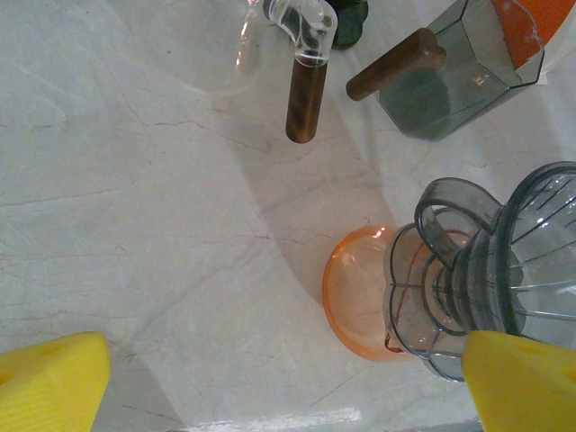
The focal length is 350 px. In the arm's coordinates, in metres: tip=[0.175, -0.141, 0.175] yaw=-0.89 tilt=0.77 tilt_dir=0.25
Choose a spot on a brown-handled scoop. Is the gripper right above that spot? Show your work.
Brown-handled scoop: pixel (418, 51)
Going straight down, the gripper lands at: (195, 320)
Error right in the image ≈ 0.123 m
Error up in the image ≈ 0.172 m
Image right, in the arm's axes = (cos(yaw), sin(yaw)) = (cos(-0.89), sin(-0.89)) = (0.629, -0.777)
Image up, in the arm's axes = (-sin(yaw), cos(yaw)) = (0.777, 0.629)
Move = error right × image right + error up × image up = 0.123 × (0.629, -0.777) + 0.172 × (0.777, 0.629) = (0.211, 0.013) m
Goal = tip + move = (0.175, -0.141) + (0.211, 0.013) = (0.386, -0.128) m
Distance to move = √(0.211² + 0.013²) = 0.211 m
Lined up (within 0.02 m)? 0.211 ≥ 0.02, so no
